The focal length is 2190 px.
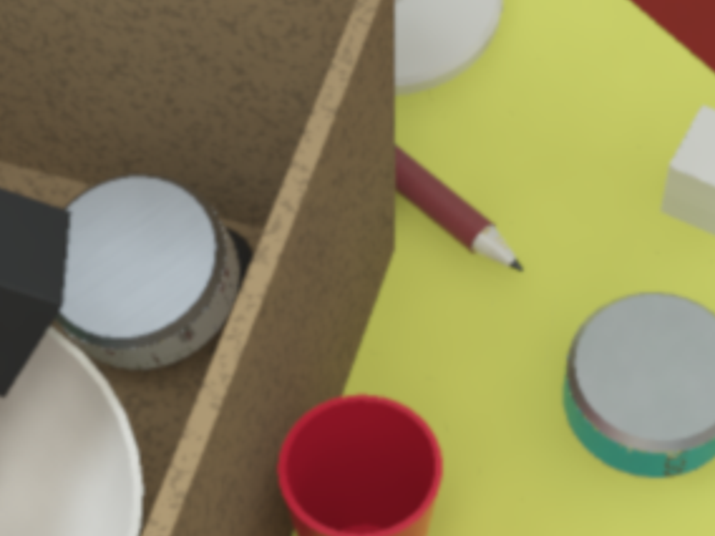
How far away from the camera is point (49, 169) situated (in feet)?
3.605

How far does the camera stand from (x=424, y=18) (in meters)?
1.138

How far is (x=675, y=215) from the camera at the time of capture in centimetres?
108.5

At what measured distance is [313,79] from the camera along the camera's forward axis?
96.5cm

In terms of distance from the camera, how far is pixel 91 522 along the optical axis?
90.9 cm

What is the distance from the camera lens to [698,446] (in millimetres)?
987

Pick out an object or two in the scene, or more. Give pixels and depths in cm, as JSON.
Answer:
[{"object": "can", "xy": [655, 383], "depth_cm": 99.9}, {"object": "cup", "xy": [361, 489], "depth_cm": 97.4}]

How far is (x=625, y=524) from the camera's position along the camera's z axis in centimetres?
100.0

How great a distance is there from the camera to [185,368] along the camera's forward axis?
104.4cm
